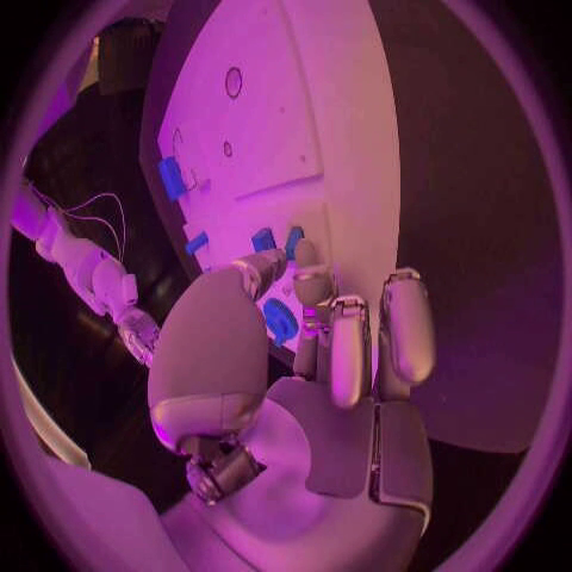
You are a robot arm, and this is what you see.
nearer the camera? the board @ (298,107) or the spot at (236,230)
The board @ (298,107)

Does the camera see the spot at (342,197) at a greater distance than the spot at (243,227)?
No

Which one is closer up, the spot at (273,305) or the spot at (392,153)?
The spot at (392,153)

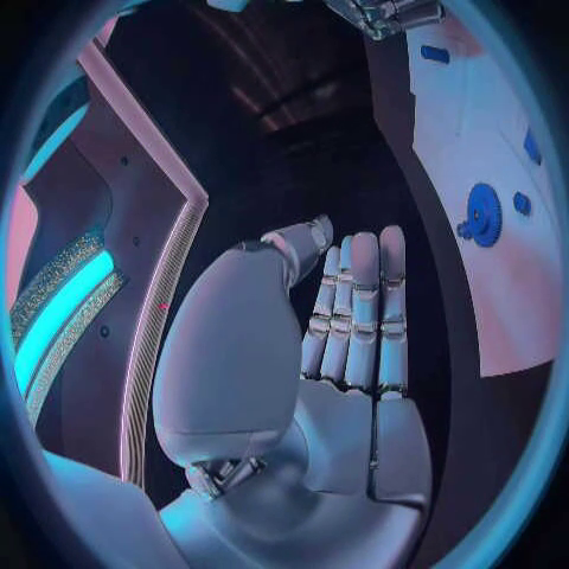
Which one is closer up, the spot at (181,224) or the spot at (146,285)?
The spot at (146,285)

